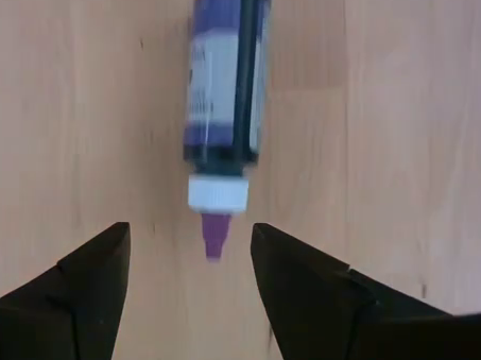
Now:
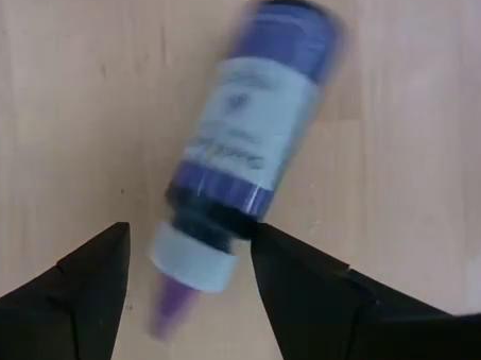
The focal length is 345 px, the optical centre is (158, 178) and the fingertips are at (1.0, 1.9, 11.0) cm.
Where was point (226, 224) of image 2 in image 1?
[235, 158]
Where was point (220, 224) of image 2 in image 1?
[230, 160]
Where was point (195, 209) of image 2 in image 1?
[209, 157]
